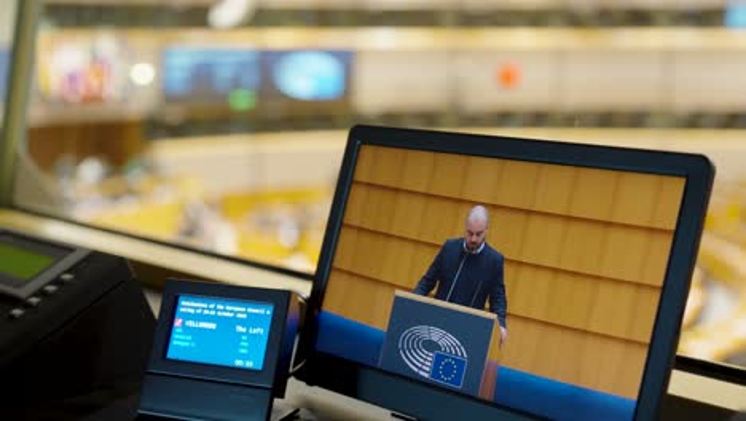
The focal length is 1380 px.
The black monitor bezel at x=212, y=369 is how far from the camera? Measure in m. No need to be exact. 1.6 m
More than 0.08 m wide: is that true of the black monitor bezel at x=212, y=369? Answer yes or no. yes
